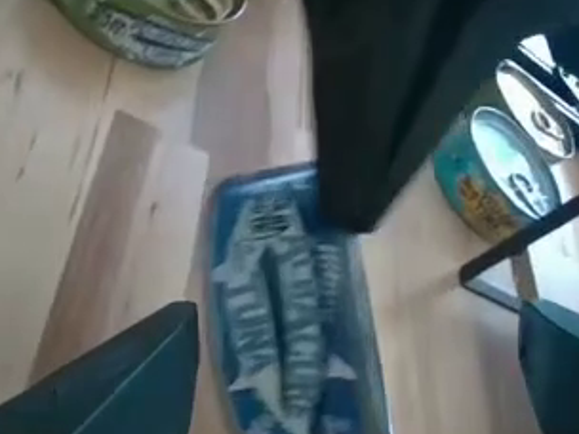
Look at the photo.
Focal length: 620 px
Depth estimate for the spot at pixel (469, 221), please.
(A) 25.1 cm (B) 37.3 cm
B
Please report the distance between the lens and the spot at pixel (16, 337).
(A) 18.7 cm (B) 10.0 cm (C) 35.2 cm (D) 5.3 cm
A
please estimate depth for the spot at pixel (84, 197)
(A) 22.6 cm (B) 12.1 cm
A
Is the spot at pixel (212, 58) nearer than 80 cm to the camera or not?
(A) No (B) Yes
B
